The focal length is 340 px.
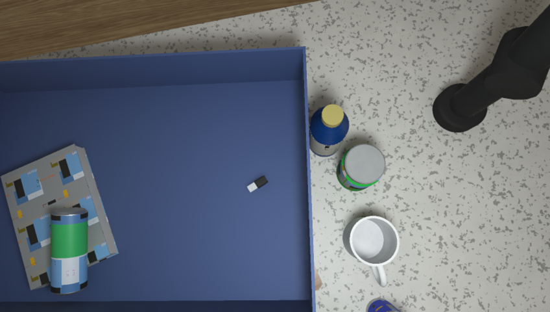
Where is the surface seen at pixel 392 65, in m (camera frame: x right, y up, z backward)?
(0.222, 0.169, -0.649)

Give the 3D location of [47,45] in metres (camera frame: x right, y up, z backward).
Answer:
(-1.071, 0.516, -1.619)

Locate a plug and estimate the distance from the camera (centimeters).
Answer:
(257, 183), 60.5 centimeters

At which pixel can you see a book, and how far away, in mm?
(47,194), 609 mm

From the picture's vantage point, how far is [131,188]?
24.89 inches

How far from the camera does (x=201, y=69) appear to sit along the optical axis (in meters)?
0.60

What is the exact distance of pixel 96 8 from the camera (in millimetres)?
1641

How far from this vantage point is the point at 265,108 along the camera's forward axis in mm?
646

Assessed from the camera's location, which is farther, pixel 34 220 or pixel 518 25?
pixel 518 25

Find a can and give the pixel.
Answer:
(69, 250)

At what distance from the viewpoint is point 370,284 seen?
0.58 metres

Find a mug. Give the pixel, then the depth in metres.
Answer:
(372, 244), 0.585 metres

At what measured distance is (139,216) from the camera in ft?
2.04

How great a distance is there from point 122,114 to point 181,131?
0.12 meters

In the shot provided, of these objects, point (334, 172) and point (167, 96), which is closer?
point (334, 172)

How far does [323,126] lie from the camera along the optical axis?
0.50 meters

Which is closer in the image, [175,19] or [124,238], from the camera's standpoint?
[124,238]

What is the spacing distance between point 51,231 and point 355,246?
49.7cm

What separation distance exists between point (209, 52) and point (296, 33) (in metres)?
0.21

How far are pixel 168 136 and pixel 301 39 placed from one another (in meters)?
0.32

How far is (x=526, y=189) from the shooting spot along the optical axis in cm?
59.0
